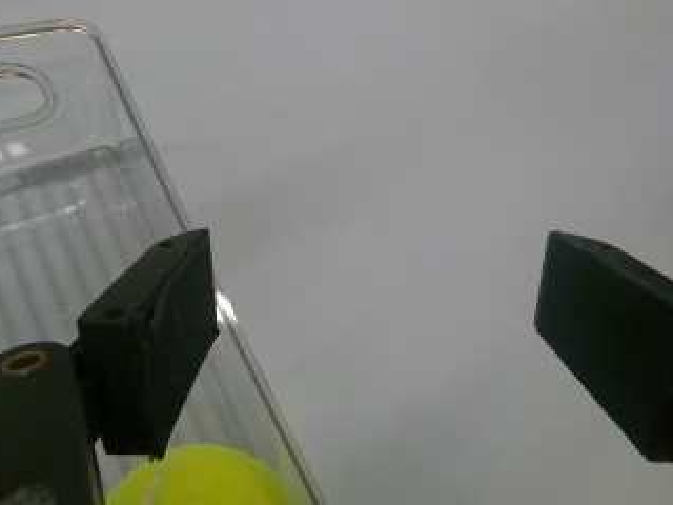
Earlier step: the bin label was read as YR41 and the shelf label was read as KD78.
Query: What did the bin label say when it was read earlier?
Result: It said YR41.
Query: Is the tray seen at (x=1, y=221) nearer the camera than the spot at (x=659, y=308) is? Format: JSON
Result: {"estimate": false}
Query: Which one's further back, the spot at (x=577, y=133) or the spot at (x=236, y=34)? Format: JSON
Result: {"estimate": "spot at (x=577, y=133)"}
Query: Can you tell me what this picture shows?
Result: A gripper's two dark jaws are open above a pale surface, with a clear plastic tray and a tennis ball at the left.
Query: What's the difference between how far the spot at (x=427, y=203) is and how far the spot at (x=194, y=341) is from the camera, in cm? Round it. Format: JSON
Result: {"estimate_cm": 18}
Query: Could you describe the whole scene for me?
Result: Two black gripper jaws reach in from the left and right over a plain, pale grey surface. On the left is a clear, ribbed plastic tray with a handle opening, and a yellow-green tennis ball is partly visible at the bottom. The rest of the surface in view is empty.
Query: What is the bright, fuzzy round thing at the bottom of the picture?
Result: It looks like a yellow-green tennis ball.
Query: Tell me how far into the scene the spot at (x=257, y=417) sits, measured from the camera. [cm] Round it. Format: JSON
Result: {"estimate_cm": 20}
